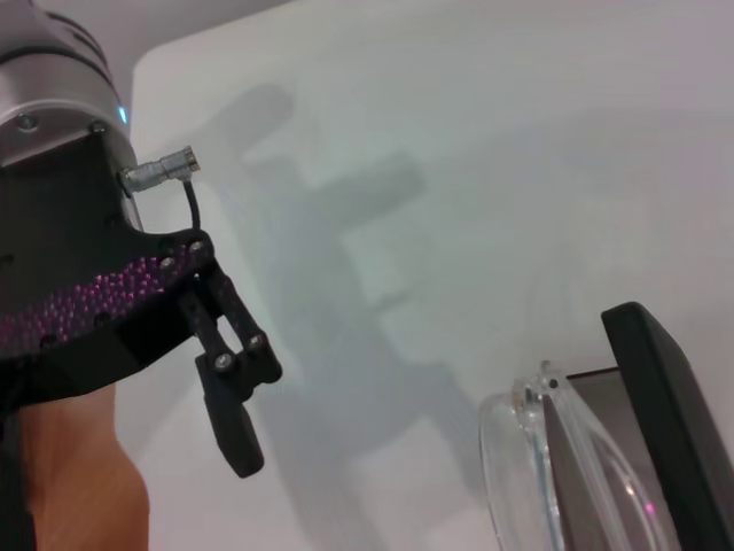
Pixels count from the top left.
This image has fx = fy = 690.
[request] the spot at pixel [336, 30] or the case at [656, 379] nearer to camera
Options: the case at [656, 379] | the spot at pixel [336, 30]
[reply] the case at [656, 379]
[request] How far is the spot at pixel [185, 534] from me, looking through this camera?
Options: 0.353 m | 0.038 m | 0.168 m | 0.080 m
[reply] 0.353 m
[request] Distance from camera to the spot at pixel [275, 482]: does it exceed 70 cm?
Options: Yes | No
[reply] No
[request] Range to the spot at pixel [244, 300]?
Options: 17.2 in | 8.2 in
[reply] 17.2 in
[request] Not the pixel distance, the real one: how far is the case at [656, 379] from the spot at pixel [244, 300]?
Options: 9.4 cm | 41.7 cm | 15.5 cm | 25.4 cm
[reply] 25.4 cm
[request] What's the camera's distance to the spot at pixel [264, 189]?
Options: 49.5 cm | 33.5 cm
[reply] 49.5 cm
